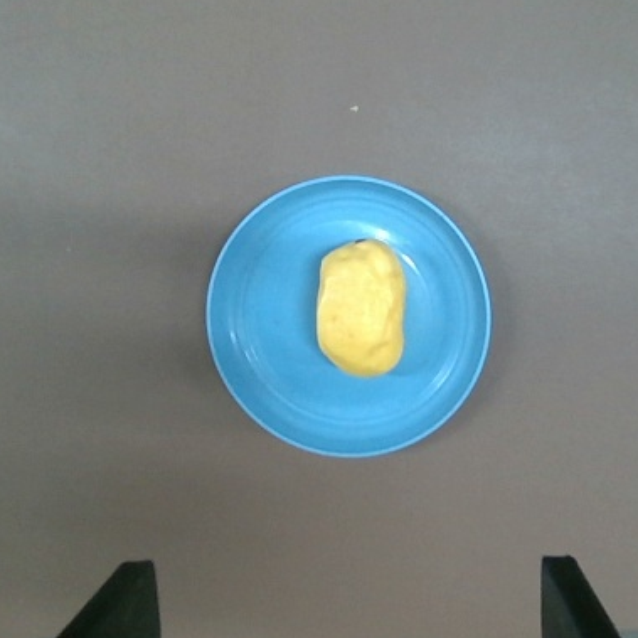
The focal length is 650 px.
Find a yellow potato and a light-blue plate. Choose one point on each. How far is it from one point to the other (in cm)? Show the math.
Yellow potato: pixel (364, 288), depth ≈ 41.9 cm
Light-blue plate: pixel (330, 413), depth ≈ 47.7 cm
Difference across the image ≈ 9.1 cm
Depth difference = 47.7 − 41.9 = 5.8 cm
Distance = √(difference across the image² + depth difference²) = √(9.1² + 5.8²) = 10.8 cm
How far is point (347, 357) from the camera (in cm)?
42.9
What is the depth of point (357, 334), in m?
0.421
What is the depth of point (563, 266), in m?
0.460
